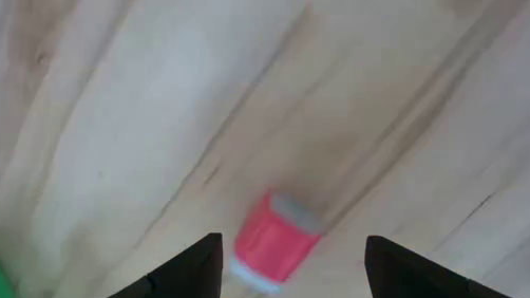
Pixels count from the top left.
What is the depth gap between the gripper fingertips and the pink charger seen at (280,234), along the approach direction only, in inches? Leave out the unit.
1.1
